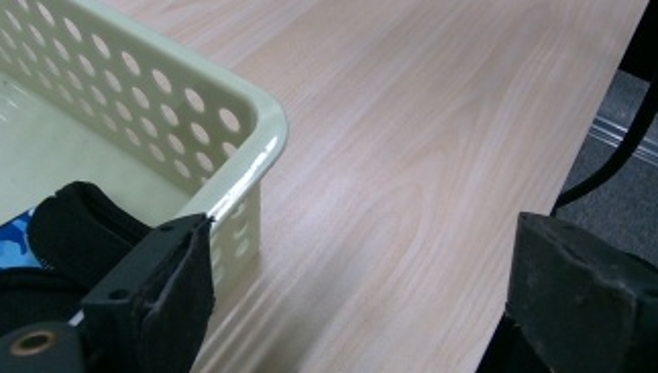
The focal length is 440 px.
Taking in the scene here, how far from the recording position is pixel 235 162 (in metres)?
0.12

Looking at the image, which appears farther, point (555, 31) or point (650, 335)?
point (555, 31)

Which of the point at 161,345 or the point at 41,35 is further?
the point at 41,35

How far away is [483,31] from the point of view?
30.7 centimetres

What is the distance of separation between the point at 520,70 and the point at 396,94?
89mm

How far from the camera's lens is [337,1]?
313 millimetres

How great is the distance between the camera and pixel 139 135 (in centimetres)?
19.3

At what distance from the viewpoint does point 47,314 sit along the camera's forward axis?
15.2cm

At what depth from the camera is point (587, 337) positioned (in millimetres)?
71

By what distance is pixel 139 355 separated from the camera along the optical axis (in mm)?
64

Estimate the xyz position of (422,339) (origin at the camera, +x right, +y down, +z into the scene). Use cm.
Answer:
(3.8, 6.3, 17.9)

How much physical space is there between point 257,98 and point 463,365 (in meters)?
0.13

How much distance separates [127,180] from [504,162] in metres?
0.19

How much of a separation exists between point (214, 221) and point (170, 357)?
0.04 m

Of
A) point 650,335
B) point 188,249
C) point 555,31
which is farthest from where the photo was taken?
point 555,31

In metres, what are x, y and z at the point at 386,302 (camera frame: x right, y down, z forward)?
(0.024, 0.050, 0.187)

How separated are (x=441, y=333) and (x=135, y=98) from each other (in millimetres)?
155

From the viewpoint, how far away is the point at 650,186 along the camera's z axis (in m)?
1.17

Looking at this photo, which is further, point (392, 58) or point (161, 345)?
point (392, 58)

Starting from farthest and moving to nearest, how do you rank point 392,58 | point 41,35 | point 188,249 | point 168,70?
point 392,58
point 41,35
point 168,70
point 188,249

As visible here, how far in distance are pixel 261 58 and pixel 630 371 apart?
0.25 metres

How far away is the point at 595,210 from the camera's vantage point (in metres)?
1.10

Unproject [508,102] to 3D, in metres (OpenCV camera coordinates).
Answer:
(0.107, -0.050, 0.268)
